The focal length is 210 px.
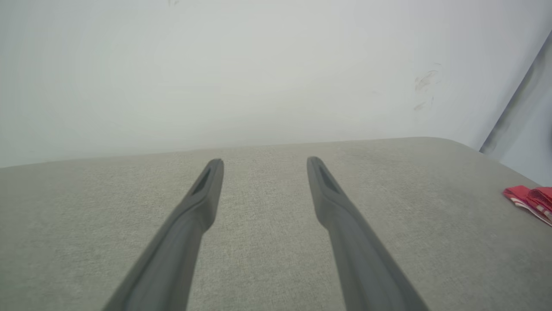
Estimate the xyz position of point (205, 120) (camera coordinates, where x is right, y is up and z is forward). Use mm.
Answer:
(-181, 75, 554)

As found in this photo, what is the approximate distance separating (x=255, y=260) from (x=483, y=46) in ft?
3.166

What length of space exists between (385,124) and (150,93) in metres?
0.710

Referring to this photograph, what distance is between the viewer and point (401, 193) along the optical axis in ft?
1.034

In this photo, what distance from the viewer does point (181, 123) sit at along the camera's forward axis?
1.772 ft

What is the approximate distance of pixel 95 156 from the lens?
52.1 centimetres

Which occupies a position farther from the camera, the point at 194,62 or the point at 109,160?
the point at 194,62

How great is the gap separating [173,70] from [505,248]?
645 mm

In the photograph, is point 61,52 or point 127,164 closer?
point 127,164

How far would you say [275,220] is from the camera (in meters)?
0.256

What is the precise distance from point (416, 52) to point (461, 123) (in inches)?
17.05

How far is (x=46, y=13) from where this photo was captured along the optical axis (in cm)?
37.0

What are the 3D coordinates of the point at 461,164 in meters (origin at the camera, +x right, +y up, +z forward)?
(0.384, -0.031, 0.422)

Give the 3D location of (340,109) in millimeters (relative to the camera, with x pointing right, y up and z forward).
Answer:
(202, 122, 646)

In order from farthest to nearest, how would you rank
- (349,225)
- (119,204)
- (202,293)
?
1. (119,204)
2. (202,293)
3. (349,225)

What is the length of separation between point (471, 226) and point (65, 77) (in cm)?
77.0

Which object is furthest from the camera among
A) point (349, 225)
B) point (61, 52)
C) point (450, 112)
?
point (450, 112)

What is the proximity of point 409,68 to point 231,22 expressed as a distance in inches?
21.30

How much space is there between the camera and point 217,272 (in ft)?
0.652

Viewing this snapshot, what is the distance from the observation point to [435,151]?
468 mm

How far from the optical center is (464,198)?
0.320 m

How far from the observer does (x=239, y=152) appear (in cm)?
40.8

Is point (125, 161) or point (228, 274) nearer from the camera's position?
point (228, 274)
